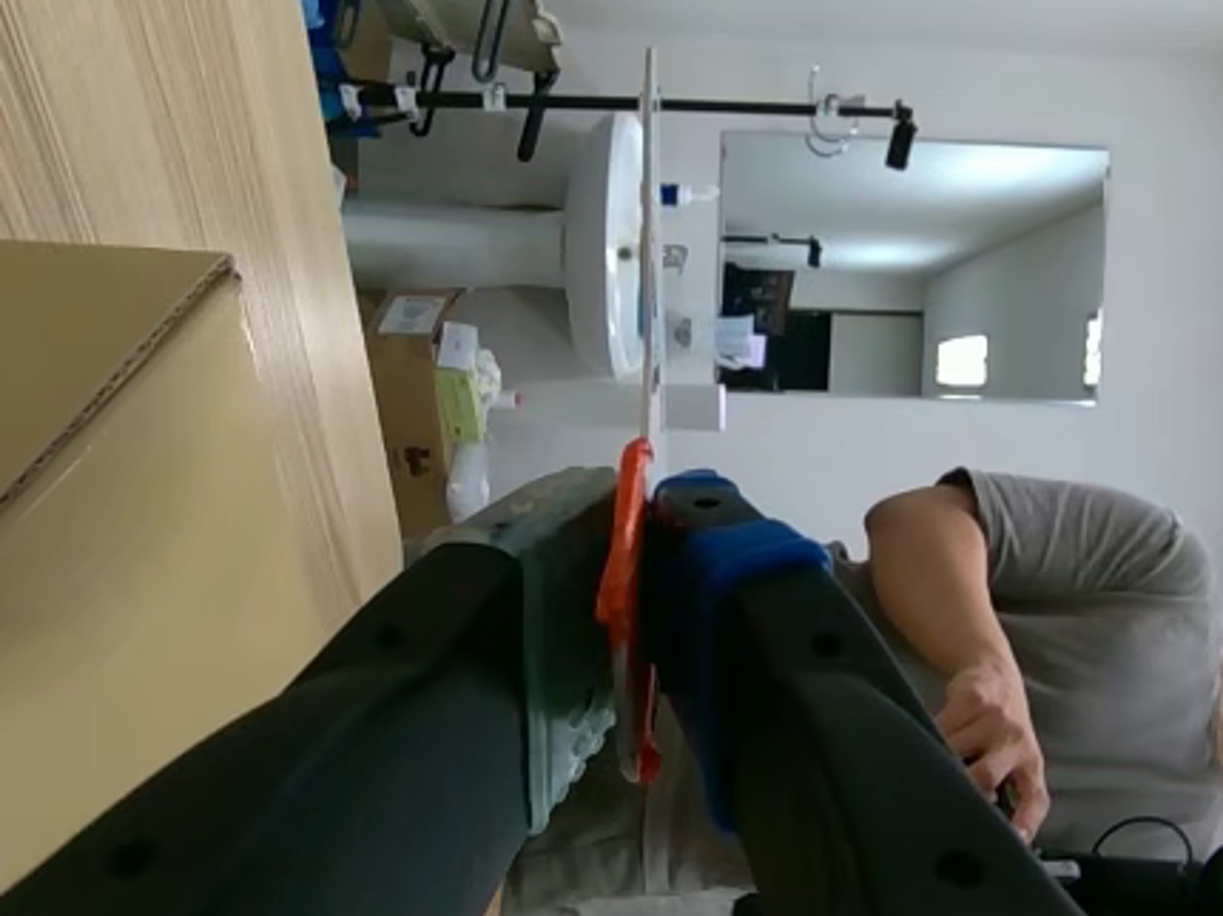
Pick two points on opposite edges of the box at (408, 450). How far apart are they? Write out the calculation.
Real size ≈ 49.8 cm
Edge pixels: (408, 291), (408, 539)
Size in pixels = 539 - 291 = 248 px
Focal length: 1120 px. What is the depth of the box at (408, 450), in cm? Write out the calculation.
Distance = focal length · real size / size in pixels = 1120 · 49.8 / 248 = 224.9 cm
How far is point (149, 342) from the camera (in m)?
0.155
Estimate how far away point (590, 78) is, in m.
2.392
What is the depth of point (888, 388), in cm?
267.1
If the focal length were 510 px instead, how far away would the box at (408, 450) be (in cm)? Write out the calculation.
Distance = focal length · real size / size in pixels = 510 · 49.8 / 248 = 102.4 cm
